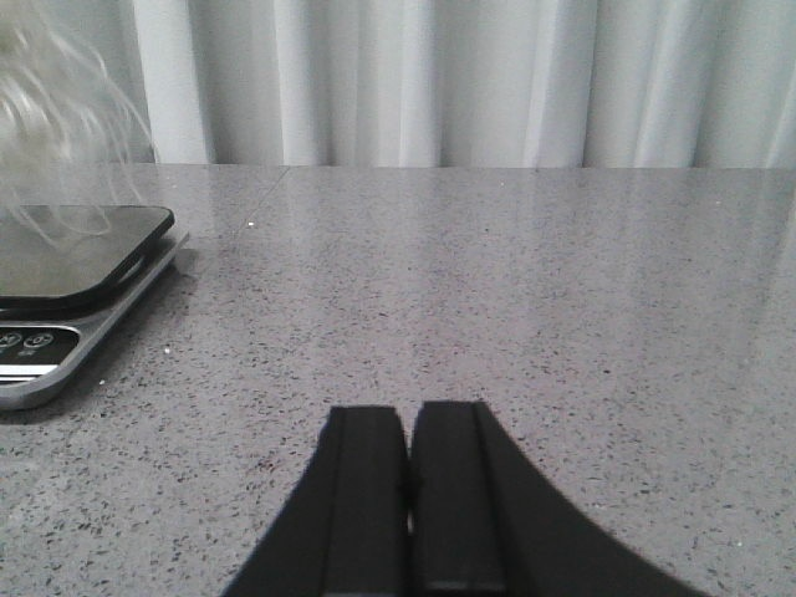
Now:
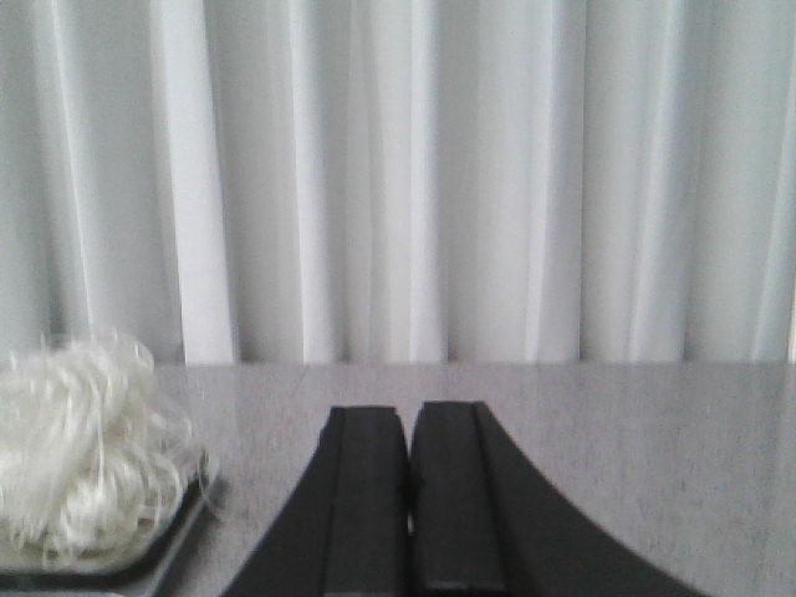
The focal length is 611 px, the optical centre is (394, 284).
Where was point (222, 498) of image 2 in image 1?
[192, 262]
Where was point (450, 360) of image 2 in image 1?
[443, 164]
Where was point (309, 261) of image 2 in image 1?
[287, 46]
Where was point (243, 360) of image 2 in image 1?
[218, 160]
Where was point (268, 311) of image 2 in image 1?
[244, 108]
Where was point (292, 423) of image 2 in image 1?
[271, 209]
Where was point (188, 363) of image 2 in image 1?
[158, 161]
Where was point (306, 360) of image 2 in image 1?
[287, 161]
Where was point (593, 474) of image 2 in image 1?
[594, 250]
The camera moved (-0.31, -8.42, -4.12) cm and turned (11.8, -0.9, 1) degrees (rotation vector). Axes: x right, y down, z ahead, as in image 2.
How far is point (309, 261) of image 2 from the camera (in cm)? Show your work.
Same point in image 1: (287, 46)
Lens distortion: small
Without the rotation = (287, 46) rotated by (-11.8, 0.9, -1) degrees = (300, 184)
Parallax in y = 184 - 261 = -77 px
Pixels from centre = 184 - 284 = -100 px
Depth = (focal length * move down - pixels from centre * move ahead) / parallax = (611 * (-8.42) - (-100) * (-4.12)) / (-77) = (-5144.62 - 412) / (-77) = -5556.62 / (-77) = 72.2 cm
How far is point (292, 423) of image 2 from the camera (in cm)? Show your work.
Same point in image 1: (271, 209)
Lens distortion: small
Without the rotation = (271, 209) rotated by (-11.8, 0.9, -1) degrees = (281, 337)
Parallax in y = 337 - 423 = -86 px
Pixels from centre = 337 - 284 = 53 px
Depth = (focal length * move down - pixels from centre * move ahead) / parallax = (611 * (-8.42) - 53 * (-4.12)) / (-86) = (-5144.62 - (-218.36)) / (-86) = -4926.26 / (-86) = 57.3 cm
